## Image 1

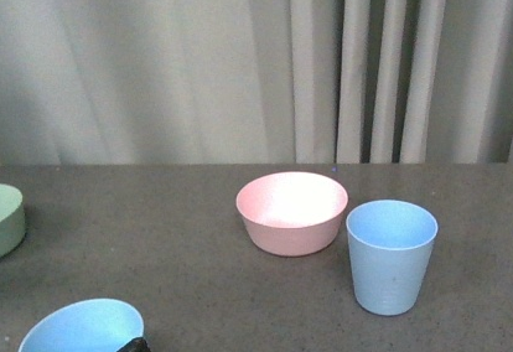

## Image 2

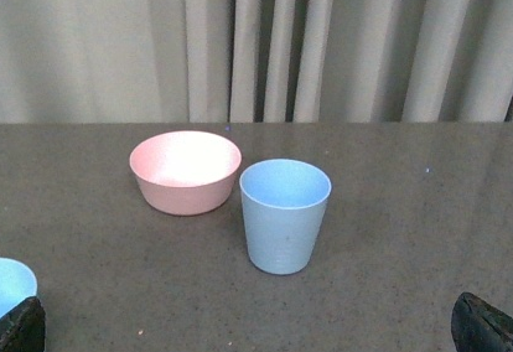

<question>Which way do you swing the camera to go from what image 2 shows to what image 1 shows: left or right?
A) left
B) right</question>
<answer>A</answer>
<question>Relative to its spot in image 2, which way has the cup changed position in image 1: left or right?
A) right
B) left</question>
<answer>A</answer>
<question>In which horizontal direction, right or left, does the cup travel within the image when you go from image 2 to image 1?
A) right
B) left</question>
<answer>A</answer>
